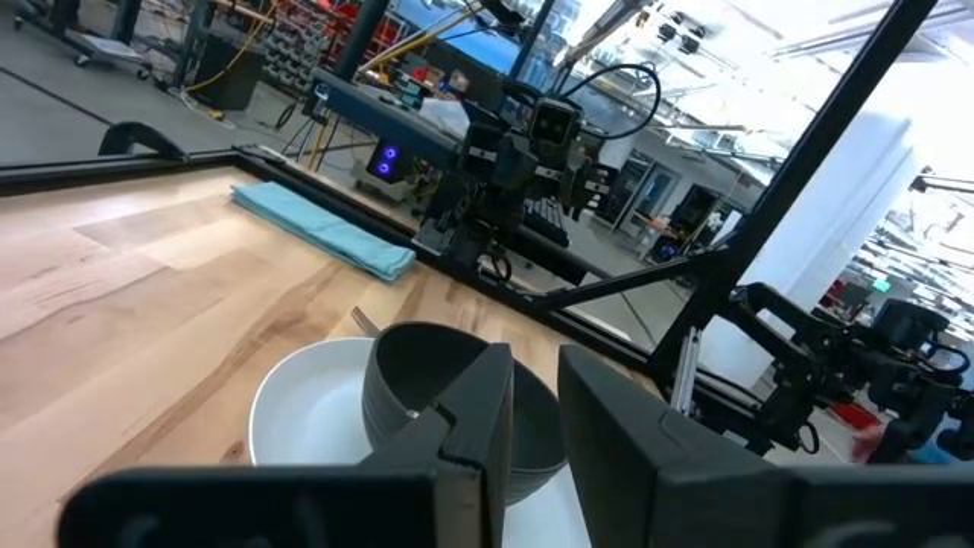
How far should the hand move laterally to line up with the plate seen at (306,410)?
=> 4.7 inches left.
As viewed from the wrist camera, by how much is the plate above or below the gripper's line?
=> 4.5 inches down.
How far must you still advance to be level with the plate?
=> 5.8 inches.
